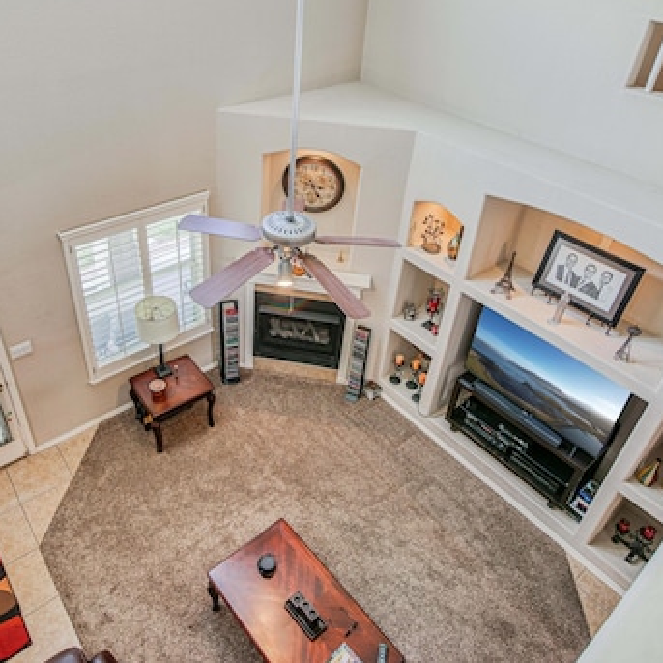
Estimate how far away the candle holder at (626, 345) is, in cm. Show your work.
Endpoints: (635, 324), (621, 360)
Physical size ≈ 27.1 cm
Apparent size = √((635 − 621)² + (360 − 324)²) = 39 px
Focal length ≈ 630 px
Depth = focal length × physical size / apparent size = 630 × 27.1 / 39 = 437.8 cm
